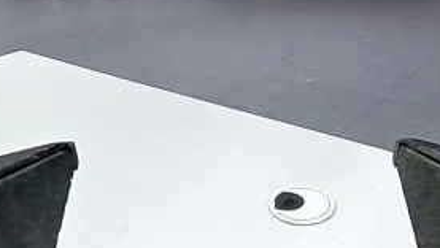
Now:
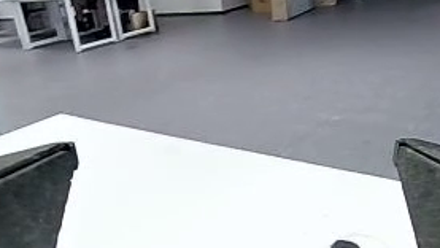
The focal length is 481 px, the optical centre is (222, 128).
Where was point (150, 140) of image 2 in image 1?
[112, 84]
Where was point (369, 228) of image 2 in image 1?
[316, 181]
